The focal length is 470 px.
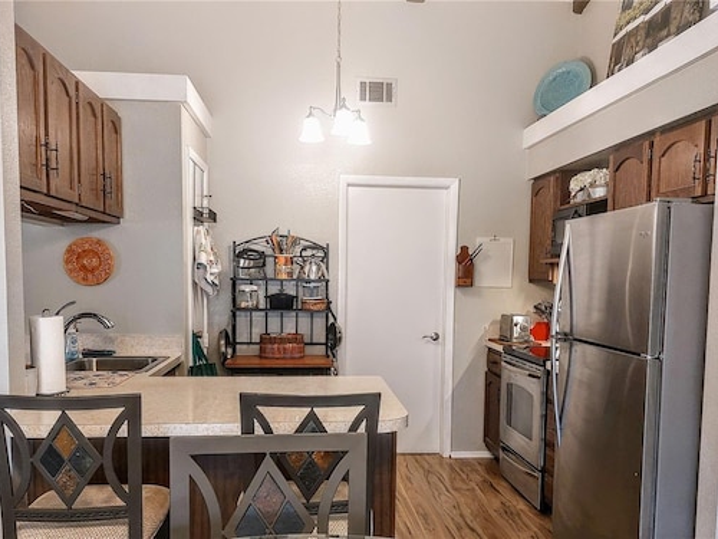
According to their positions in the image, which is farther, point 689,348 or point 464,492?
point 464,492

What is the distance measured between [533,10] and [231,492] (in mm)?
3885

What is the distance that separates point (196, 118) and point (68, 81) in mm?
931

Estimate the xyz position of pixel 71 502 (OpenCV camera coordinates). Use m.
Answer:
(-0.83, 0.67, 1.35)

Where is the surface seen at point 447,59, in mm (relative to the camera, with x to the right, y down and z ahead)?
(681, -1622, 3671)

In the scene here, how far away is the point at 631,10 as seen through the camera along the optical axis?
2.95 meters

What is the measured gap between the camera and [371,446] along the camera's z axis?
1501mm

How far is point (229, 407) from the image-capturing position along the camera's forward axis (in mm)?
1796

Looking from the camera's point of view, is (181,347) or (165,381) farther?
(181,347)

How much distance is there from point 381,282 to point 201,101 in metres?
1.87

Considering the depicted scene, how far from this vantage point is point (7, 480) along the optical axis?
1.34 m

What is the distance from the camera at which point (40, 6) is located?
10.8 ft

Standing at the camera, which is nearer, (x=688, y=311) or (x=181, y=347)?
(x=688, y=311)

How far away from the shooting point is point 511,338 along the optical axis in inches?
140

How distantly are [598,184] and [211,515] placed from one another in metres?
2.79

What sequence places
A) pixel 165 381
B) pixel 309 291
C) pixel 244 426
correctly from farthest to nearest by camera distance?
pixel 309 291 → pixel 165 381 → pixel 244 426

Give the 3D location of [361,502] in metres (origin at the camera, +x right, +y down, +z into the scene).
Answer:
(0.00, 0.61, 1.25)

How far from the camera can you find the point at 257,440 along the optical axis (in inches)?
47.2

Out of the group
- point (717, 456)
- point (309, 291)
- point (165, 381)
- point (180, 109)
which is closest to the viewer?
point (717, 456)

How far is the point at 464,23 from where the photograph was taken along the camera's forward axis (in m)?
3.66

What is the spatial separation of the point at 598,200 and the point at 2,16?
3.03m

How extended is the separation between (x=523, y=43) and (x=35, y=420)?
392 cm

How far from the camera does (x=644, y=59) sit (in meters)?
2.43
